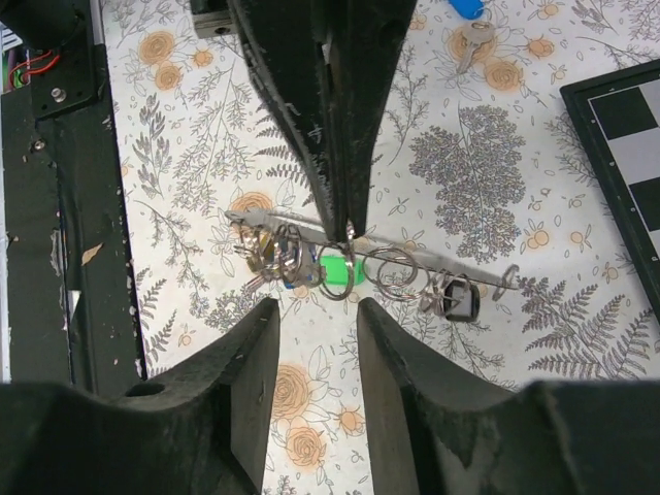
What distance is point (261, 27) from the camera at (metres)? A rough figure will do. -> approx. 0.11 metres
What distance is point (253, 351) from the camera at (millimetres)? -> approx. 97 millimetres
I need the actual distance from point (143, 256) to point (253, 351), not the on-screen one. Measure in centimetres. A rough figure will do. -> approx. 32 centimetres
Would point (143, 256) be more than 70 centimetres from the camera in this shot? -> no
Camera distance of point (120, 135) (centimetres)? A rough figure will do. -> approx. 42 centimetres
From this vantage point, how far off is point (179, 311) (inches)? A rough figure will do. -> approx. 14 inches
